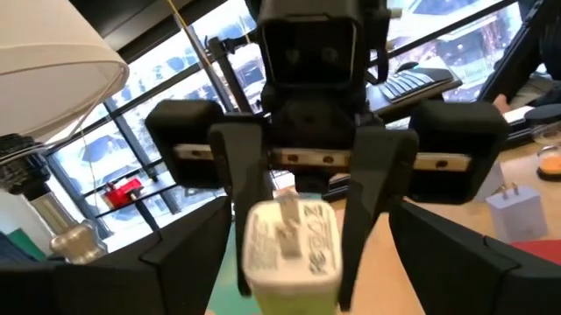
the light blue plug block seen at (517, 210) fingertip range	0.336 m
